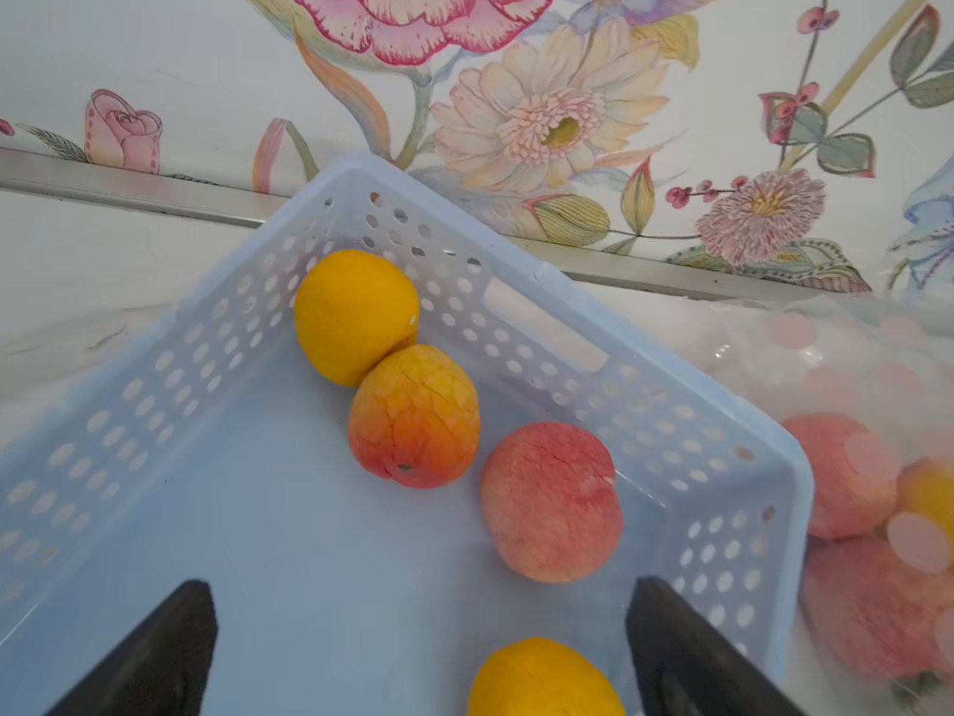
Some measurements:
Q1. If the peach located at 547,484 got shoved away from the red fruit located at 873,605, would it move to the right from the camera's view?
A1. no

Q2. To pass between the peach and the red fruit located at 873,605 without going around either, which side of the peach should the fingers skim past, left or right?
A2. right

